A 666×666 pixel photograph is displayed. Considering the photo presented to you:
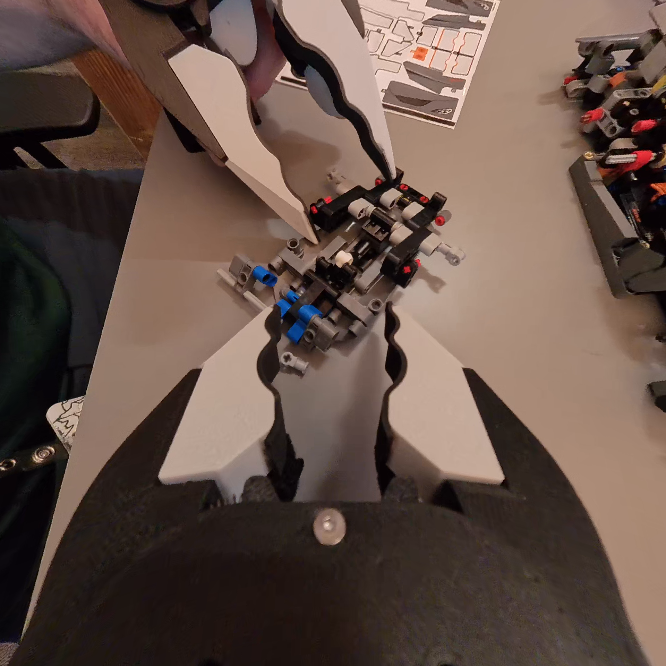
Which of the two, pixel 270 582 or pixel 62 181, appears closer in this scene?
pixel 270 582

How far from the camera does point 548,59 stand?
0.756ft

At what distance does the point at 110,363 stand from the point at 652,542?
30.5cm

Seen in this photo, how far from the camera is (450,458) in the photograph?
0.065m

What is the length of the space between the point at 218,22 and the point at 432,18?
0.743 ft

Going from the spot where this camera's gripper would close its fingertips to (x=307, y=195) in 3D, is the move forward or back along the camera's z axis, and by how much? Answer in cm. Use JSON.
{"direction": "forward", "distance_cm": 4.6}

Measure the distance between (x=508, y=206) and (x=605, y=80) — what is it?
0.115 m

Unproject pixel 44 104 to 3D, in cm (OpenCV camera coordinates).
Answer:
(-31.5, -24.9, 30.4)

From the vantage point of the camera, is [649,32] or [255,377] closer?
[255,377]

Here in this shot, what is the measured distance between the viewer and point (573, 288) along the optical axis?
17.6 centimetres

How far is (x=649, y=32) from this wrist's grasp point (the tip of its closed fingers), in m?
0.255

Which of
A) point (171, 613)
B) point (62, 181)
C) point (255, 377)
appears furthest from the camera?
point (62, 181)

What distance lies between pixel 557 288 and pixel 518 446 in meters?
0.156

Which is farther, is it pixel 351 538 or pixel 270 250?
pixel 270 250

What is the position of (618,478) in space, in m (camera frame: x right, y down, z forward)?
(0.150, 0.076, 0.146)

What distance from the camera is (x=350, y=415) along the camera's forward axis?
6.21 inches

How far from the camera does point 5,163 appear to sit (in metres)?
0.346

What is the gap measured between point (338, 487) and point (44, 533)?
0.707ft

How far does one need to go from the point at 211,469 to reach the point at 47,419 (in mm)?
207

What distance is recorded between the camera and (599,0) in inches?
9.80

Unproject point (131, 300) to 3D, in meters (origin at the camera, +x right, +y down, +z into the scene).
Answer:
(-0.129, -0.021, 0.179)

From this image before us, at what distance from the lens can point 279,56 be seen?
0.561 feet

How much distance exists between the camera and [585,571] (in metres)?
0.048

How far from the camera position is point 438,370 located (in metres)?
0.091

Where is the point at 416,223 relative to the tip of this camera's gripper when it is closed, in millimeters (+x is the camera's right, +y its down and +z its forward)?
(49, -50, 13)

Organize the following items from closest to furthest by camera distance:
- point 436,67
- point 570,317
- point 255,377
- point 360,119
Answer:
point 255,377, point 360,119, point 570,317, point 436,67

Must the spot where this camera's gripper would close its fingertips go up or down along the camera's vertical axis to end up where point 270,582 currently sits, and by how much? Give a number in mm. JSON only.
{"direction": "down", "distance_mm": 53}
